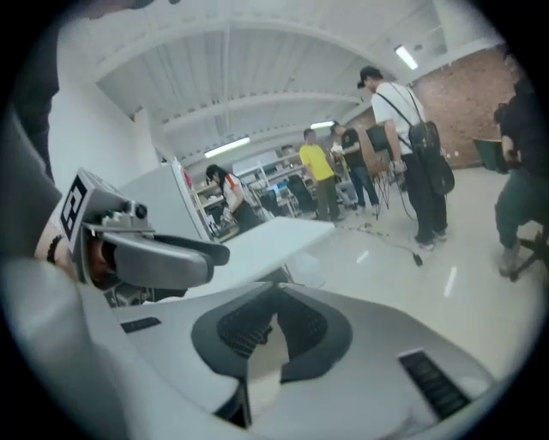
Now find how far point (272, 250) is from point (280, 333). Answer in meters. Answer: 0.87 meters
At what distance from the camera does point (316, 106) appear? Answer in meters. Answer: 3.07 meters
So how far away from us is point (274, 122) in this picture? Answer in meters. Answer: 3.30 meters
